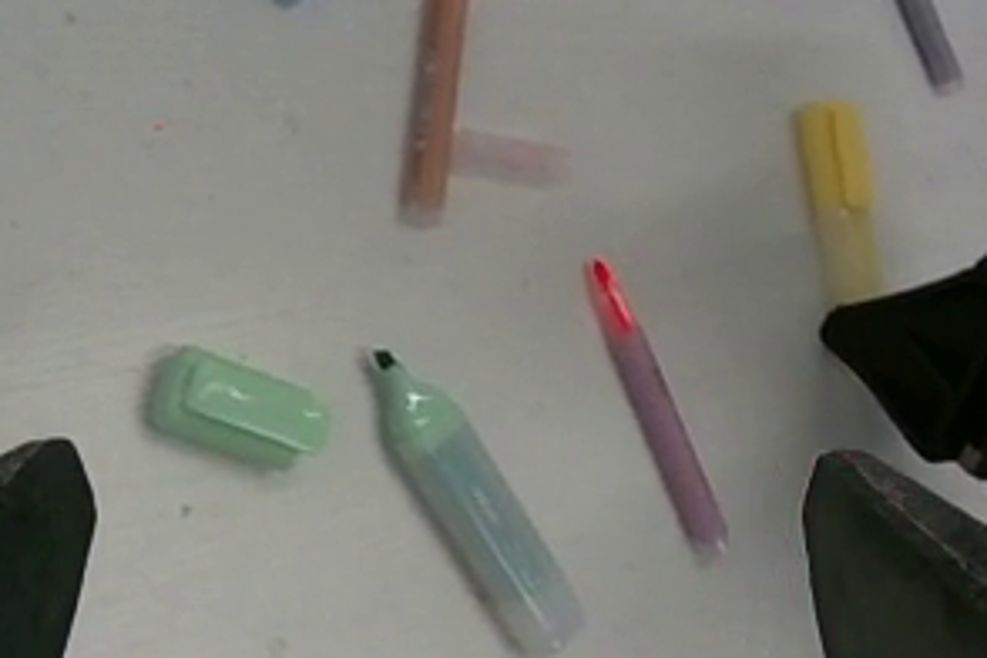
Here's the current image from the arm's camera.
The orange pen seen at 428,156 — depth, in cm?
That's 40.6 centimetres.
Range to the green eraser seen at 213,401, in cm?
Approximately 34.5 centimetres.
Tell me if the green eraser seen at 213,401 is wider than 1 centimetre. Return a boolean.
true
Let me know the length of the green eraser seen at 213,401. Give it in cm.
It comes to about 4.9 centimetres.
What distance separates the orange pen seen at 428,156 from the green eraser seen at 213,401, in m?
About 0.109 metres apart.
